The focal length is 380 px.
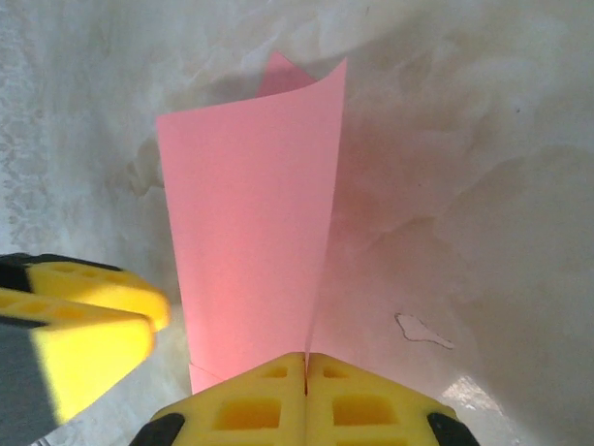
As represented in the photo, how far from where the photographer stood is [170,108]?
180 mm

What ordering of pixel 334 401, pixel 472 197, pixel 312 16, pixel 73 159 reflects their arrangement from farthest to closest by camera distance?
pixel 73 159, pixel 312 16, pixel 472 197, pixel 334 401

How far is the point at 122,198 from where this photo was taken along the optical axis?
226 mm

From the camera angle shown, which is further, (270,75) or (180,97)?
(180,97)

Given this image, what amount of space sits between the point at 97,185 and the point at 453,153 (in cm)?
23.4

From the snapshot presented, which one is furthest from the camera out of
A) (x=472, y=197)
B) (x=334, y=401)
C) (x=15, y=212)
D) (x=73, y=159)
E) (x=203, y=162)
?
(x=15, y=212)

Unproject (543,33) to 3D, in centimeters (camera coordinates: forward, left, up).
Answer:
(7.7, -5.0, 3.9)

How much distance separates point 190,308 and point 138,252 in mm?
63

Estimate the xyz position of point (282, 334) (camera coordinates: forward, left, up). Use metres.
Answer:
(0.137, 0.005, -0.040)

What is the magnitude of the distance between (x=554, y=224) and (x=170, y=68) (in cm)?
16.5

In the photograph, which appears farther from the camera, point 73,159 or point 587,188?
point 73,159

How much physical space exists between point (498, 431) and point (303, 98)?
0.11 m

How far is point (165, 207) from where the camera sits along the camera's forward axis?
192 millimetres

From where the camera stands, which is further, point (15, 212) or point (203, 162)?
point (15, 212)

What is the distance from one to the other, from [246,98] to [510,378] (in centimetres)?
12.0

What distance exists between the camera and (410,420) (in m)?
0.06

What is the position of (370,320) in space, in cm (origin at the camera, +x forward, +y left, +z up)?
(11.3, -2.2, -2.9)

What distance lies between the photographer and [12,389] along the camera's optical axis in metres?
0.12

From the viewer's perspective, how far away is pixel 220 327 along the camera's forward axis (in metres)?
0.16

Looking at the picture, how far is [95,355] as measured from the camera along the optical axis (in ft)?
0.43

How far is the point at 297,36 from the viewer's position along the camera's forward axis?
0.400 ft

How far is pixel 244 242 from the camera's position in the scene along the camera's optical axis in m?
0.14
